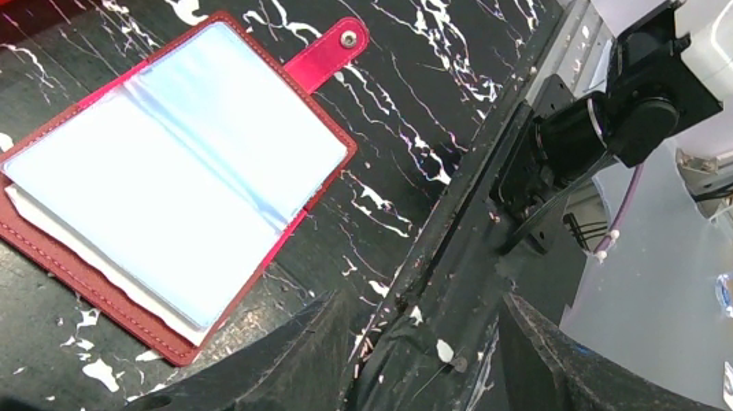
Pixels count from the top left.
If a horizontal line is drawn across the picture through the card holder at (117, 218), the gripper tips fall below it.
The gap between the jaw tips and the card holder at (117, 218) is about 14.1 cm.
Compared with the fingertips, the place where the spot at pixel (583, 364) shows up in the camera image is lower.
